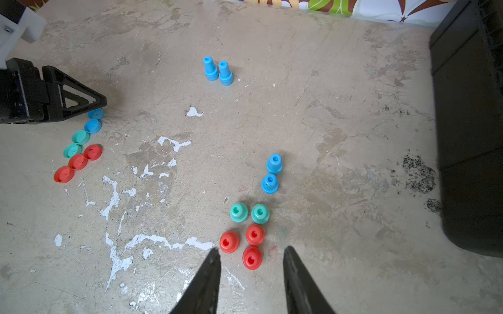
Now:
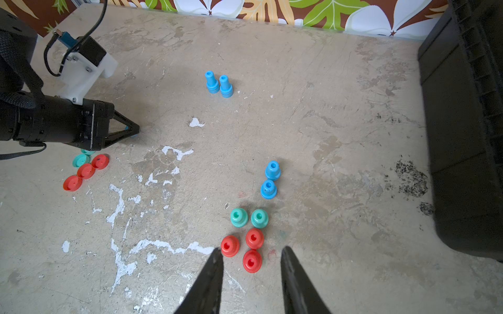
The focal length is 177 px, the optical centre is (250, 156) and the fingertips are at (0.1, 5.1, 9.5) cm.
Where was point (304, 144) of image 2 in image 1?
[307, 136]
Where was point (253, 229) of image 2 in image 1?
[254, 225]
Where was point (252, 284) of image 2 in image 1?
[252, 281]
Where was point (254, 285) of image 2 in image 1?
[254, 282]
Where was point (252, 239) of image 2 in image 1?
[253, 236]
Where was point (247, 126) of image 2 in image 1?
[248, 116]
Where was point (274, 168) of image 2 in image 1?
[277, 161]
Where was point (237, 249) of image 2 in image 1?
[237, 245]
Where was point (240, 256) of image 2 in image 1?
[239, 252]
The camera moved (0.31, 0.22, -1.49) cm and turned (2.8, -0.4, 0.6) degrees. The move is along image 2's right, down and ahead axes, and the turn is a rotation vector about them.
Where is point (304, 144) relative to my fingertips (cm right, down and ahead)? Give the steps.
Match in image 1: (307, 136)
Lens distortion: small
Corrected for the turn = (307, 136) rotated by (-2.8, 0.4, -0.6) degrees = (308, 144)
Disparity in x = 308 - 304 = 4 px, too small to triangulate
Depth by eye ≈ 31.9 cm
Right of the camera ≈ 9.7 cm
Down from the camera ≈ -1.9 cm
From the fingertips = (right, down, depth) - fingertips = (9.7, -1.9, 31.9) - (0.1, 5.1, 9.5) = (9.6, -7.0, 22.4) cm
Would closing now pinch that exact spot? no
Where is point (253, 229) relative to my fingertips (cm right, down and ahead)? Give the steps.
Match in image 1: (254, 225)
Lens distortion: small
Corrected for the turn = (254, 225) rotated by (-2.8, 0.4, -0.6) degrees = (256, 235)
Disparity in y = 235 - 229 = 6 px, too small to triangulate
Depth by eye ≈ 23.6 cm
Right of the camera ≈ 0.5 cm
Down from the camera ≈ 9.1 cm
From the fingertips = (right, down, depth) - fingertips = (0.5, 9.1, 23.6) - (0.1, 5.1, 9.5) = (0.4, 4.0, 14.1) cm
Would closing now pinch that exact spot? no
